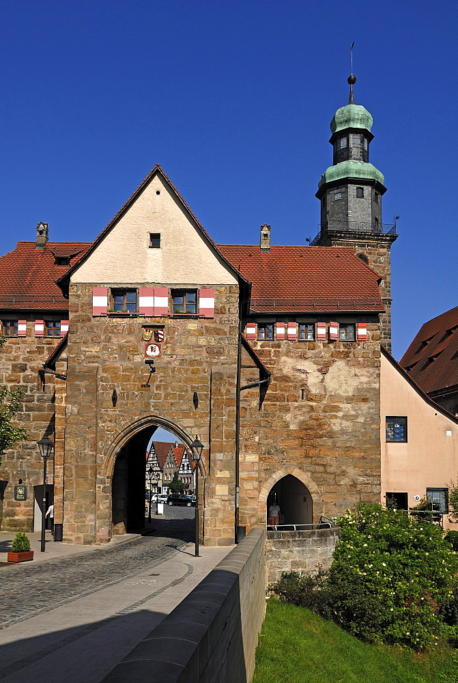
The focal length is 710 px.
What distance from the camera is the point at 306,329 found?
87.3 ft

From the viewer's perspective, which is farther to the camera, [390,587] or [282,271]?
[282,271]

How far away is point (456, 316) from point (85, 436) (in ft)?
101

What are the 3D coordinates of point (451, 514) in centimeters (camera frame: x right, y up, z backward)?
(796, -619, -2542)

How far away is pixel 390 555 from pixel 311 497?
5138 mm

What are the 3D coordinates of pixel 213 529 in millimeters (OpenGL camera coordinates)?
(-454, -5443, -20578)

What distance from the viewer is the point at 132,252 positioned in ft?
71.6

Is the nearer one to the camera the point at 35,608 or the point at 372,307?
the point at 35,608

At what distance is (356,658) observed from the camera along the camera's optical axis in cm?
1767

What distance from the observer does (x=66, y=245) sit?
30.3 m

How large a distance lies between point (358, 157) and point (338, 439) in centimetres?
2261

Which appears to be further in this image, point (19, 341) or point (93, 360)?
point (19, 341)

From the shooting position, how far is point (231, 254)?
1176 inches

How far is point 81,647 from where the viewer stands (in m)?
7.21

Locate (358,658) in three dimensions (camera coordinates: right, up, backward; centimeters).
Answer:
(322, -789, -1773)

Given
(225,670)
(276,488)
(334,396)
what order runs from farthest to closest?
(276,488) → (334,396) → (225,670)

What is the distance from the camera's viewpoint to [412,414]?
2631 cm

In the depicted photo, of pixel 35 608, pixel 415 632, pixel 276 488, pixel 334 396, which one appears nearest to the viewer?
pixel 35 608

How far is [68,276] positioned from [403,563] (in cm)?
1316

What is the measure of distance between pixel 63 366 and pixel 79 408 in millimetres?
2002

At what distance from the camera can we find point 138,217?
865 inches

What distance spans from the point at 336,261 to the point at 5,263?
13.5m

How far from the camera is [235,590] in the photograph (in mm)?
7395
